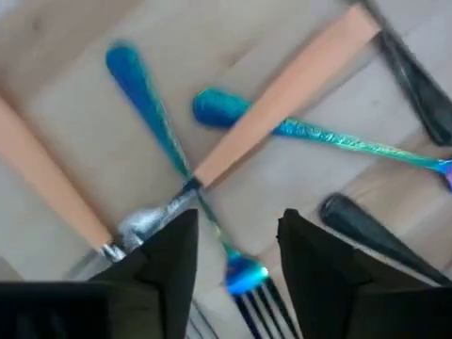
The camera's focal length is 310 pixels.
**Which way should the end effector shift to line up with the slim blue patterned metal fork near (250, 283), left or right? Answer in JSON.**
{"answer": "right"}

**What's the distance to the slim blue patterned metal fork near (250, 283) from the camera position? Give it in inches. Answer in JSON.**
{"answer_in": 6.7}

**For the tool to point directly at the slim blue patterned metal fork near (250, 283), does it move up or down in the camera picture? Answer in JSON.**
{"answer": "down"}

